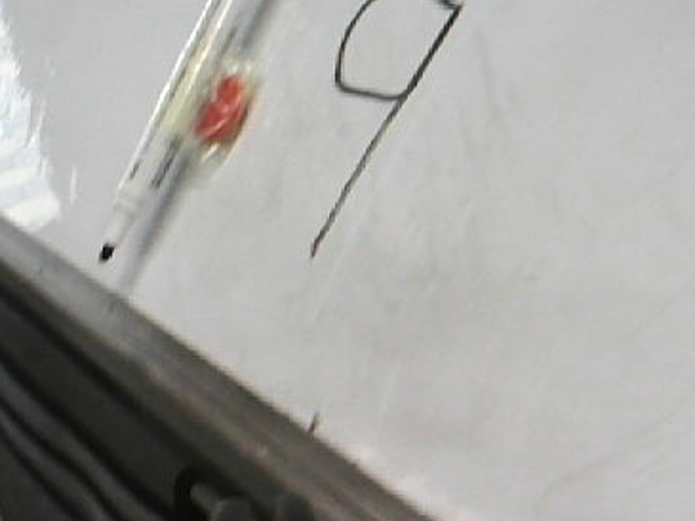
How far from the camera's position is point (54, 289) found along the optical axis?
0.404 m

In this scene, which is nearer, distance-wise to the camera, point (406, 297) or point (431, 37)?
point (406, 297)

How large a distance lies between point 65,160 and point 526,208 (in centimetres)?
26.0

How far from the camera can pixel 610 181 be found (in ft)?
0.857

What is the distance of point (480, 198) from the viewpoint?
0.285 m

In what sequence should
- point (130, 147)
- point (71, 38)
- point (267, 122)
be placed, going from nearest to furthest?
point (267, 122) → point (130, 147) → point (71, 38)

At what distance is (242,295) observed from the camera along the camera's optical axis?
0.332m

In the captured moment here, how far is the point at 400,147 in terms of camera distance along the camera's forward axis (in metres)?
0.313

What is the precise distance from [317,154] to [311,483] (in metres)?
0.122

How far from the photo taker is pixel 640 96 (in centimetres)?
26.6

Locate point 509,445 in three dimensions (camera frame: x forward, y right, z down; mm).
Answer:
(246, 42, 49)

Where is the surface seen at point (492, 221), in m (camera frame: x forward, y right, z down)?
(0.279, 0.042, -0.011)

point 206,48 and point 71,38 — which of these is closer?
point 206,48

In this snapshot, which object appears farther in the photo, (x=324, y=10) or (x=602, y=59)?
(x=324, y=10)

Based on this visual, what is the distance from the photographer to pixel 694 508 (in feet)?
0.701

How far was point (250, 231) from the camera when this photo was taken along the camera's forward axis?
343 mm

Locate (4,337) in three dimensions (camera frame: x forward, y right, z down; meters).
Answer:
(0.610, -0.231, 0.052)

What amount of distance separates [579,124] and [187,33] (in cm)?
21.2

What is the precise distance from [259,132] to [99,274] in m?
0.096

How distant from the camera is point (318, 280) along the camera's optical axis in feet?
1.024

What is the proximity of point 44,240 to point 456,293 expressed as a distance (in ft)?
0.777

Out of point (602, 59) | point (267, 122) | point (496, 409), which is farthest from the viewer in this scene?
point (267, 122)

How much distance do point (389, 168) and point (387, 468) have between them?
4.01 inches
